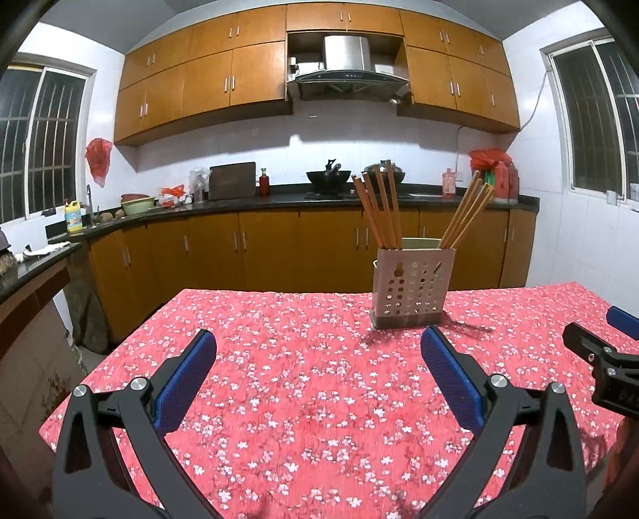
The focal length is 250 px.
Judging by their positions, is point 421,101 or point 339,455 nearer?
point 339,455

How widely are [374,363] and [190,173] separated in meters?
2.09

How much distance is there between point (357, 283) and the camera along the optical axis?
63.19 inches

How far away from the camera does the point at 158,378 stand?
0.07m

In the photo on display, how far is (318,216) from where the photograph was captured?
146.9 cm

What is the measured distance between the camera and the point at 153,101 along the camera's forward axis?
137.4 cm

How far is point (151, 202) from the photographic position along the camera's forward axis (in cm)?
182.7

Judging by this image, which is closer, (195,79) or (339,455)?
(339,455)

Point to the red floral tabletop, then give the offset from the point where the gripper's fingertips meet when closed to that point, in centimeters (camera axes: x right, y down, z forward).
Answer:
[280, 383], offset (-5.0, 12.6, 15.6)

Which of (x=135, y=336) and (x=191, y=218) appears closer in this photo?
(x=135, y=336)

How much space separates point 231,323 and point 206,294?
15.7 cm

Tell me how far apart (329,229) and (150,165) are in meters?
1.92

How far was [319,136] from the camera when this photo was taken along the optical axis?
1853 mm

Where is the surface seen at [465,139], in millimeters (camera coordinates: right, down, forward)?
(1374, -1118, 1814)

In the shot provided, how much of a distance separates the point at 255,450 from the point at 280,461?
0.03 meters

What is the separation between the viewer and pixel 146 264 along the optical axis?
147.7 cm

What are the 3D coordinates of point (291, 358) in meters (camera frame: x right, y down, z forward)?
(-0.040, 0.144, 0.338)

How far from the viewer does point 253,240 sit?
1.51 meters
